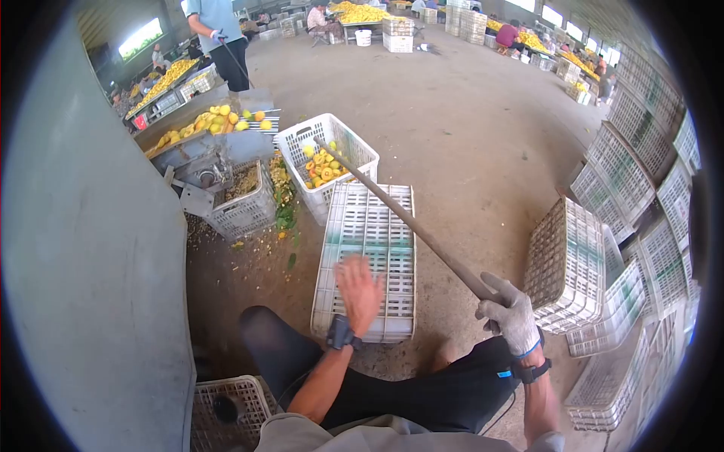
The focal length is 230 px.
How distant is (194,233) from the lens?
1150 millimetres

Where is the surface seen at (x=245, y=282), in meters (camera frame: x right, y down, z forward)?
(-0.507, 0.256, 0.976)

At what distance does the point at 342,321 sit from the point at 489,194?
1024mm

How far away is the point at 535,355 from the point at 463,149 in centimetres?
132.6

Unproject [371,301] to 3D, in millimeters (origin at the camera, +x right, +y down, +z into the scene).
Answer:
(38, 159, 486)

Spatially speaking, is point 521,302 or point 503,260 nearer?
point 521,302

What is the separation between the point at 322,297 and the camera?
23.54 inches

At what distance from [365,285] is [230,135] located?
72.6 cm

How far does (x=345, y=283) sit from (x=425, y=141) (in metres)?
1.19

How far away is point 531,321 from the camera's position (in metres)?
0.27

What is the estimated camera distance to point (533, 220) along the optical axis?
3.108 ft

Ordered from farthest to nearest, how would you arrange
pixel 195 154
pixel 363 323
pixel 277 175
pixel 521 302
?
pixel 277 175, pixel 195 154, pixel 363 323, pixel 521 302

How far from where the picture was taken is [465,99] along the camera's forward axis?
1.72m

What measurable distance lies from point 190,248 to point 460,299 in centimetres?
142.4

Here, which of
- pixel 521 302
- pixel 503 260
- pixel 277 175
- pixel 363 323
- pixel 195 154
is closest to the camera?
pixel 521 302

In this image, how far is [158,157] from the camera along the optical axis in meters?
0.66

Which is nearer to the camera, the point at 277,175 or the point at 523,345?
the point at 523,345

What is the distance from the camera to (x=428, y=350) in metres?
0.69

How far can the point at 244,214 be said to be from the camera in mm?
1007

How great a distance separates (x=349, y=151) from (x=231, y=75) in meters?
1.07

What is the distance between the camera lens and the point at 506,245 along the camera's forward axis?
0.91m

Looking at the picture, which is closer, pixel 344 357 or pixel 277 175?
pixel 344 357

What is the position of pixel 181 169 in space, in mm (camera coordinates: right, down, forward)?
(-692, -234, 722)
